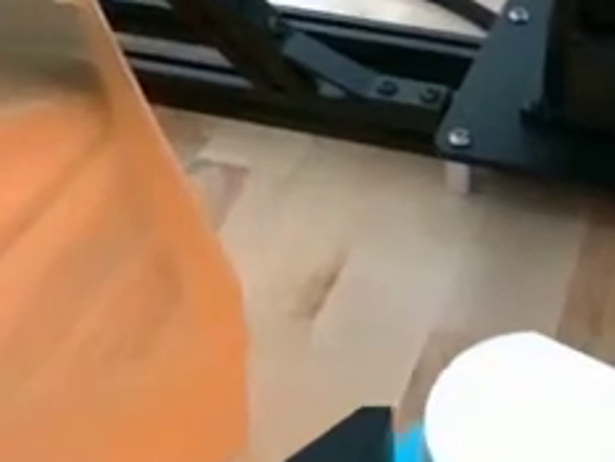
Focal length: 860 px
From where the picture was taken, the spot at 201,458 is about 0.276 metres away.
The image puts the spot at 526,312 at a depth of 0.314 metres.
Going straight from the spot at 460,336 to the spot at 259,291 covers 0.081 metres.
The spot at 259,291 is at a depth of 0.339 metres.
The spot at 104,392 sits 0.235 metres from the camera.
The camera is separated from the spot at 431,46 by 0.418 metres.
